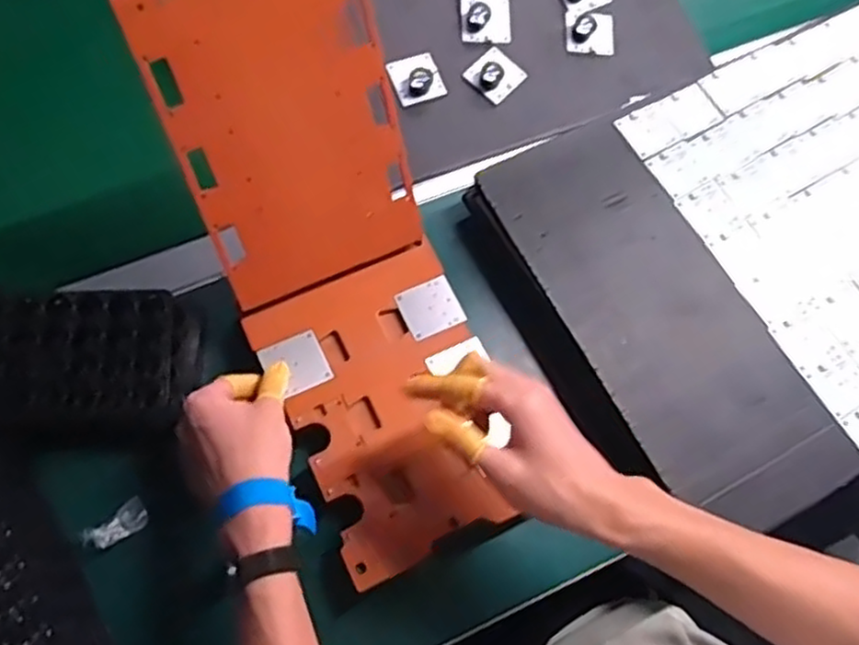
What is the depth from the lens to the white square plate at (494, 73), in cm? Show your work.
Edges: (477, 59), (513, 92)
True size parallel to the image plane ~ 4.8 cm
Size in pixels = sqrt((513 - 477)**2 + (92 - 59)**2) = 49 px
Focal length ~ 720 px
Depth = focal length * true size / size in pixels = 720 * 4.8 / 49 = 70.5 cm
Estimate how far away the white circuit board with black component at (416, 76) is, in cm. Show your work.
Edges: (393, 87), (439, 72)
True size parallel to the image plane ~ 4.7 cm
Size in pixels = sqrt((439 - 393)**2 + (87 - 72)**2) = 48 px
Depth = focal length * true size / size in pixels = 720 * 4.7 / 48 = 70.5 cm
